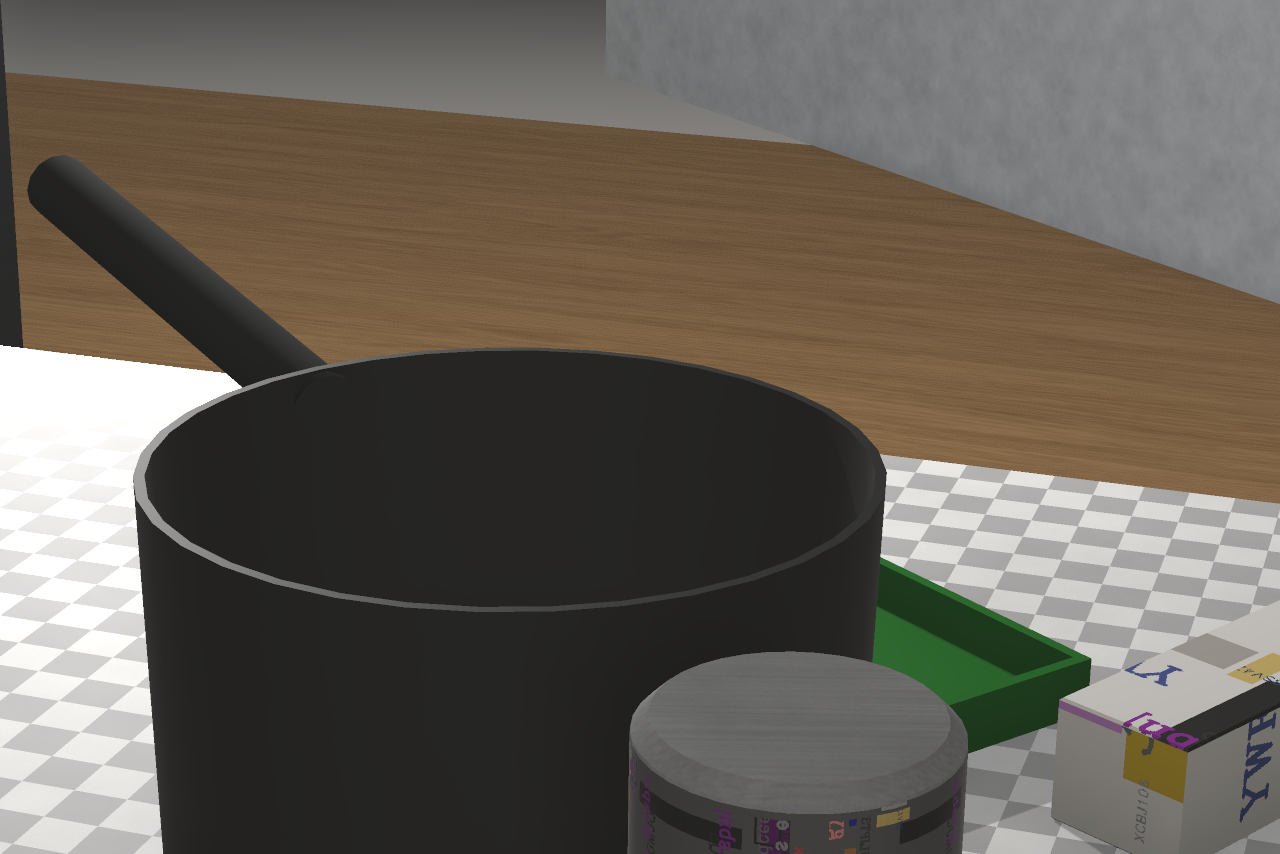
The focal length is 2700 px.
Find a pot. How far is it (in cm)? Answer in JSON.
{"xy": [459, 523], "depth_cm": 82.7}
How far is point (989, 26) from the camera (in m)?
5.035
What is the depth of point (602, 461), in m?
0.820
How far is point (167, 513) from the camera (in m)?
0.740
